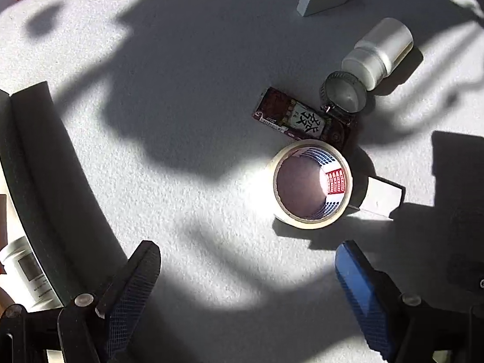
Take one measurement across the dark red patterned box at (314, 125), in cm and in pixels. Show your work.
Actual size ≈ 6.5 cm
Endpoints: (258, 103), (347, 138)
Size in the image = √((347 − 258)² + (138 − 103)²) = 96 px
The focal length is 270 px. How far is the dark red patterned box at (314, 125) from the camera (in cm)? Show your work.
Depth = focal length × actual size ÷ size in the image = 270 × 6.5 ÷ 96 = 18.3 cm
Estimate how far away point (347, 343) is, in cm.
16.9
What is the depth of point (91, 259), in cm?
16.1
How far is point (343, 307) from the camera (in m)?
0.172
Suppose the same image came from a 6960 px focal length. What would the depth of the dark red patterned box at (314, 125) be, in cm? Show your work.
Depth = focal length × actual size ÷ size in the image = 6960 × 6.5 ÷ 96 = 471.2 cm
